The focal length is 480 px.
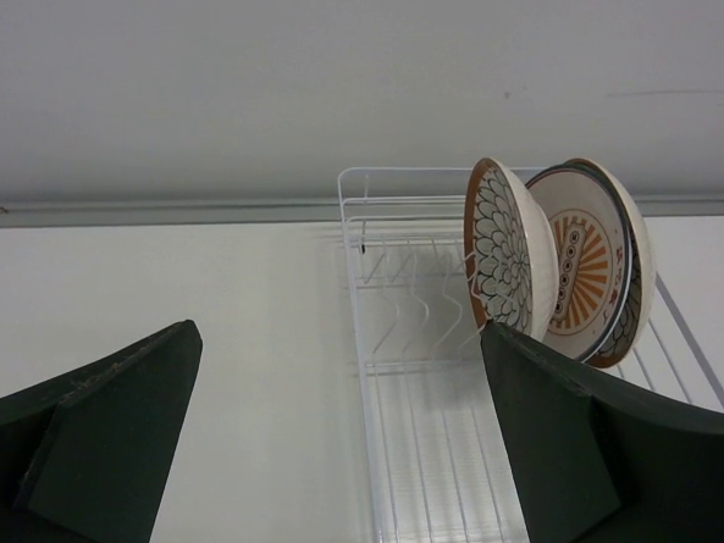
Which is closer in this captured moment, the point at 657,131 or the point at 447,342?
the point at 447,342

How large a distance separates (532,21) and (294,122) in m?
0.29

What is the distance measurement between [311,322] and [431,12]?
1.154 feet

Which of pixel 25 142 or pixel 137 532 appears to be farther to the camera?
pixel 25 142

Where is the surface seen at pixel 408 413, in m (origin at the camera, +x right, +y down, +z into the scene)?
(0.047, 0.144, 0.484)

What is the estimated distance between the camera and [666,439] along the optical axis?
0.205ft

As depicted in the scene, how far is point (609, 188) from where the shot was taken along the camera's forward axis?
0.41 meters

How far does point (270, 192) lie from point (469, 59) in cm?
30.1

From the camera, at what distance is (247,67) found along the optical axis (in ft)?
1.70

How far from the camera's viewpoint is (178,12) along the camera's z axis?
1.524ft

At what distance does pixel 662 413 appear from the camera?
0.08 m

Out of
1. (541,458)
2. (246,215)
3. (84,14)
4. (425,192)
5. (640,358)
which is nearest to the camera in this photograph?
(541,458)

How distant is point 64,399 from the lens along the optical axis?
0.09 meters

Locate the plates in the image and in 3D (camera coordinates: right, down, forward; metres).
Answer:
[552, 269], at (0.151, -0.002, 0.379)

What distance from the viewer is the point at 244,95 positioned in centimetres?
54.3

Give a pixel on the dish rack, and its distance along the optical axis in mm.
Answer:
(418, 386), 503 mm

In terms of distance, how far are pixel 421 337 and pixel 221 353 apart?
0.22 m

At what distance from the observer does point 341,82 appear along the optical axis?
21.39 inches

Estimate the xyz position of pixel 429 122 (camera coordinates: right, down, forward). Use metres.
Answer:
(0.084, -0.186, 0.599)
